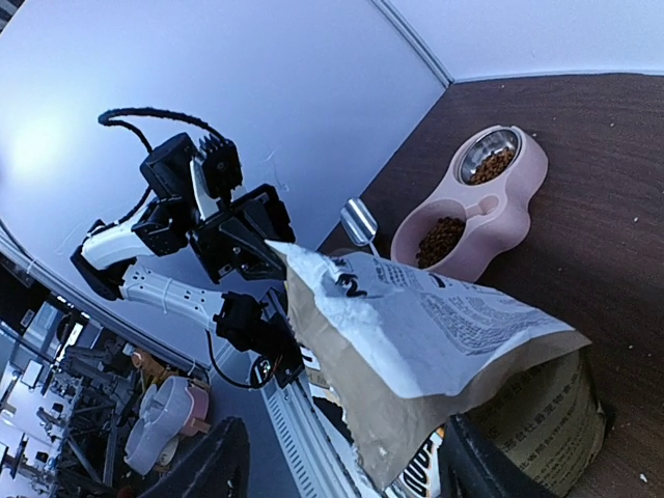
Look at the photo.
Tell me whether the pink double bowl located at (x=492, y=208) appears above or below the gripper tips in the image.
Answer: above
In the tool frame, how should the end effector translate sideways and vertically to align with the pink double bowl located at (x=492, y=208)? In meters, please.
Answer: 0.207m right; 0.043m down
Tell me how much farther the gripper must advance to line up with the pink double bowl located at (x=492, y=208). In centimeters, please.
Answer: 36.5cm
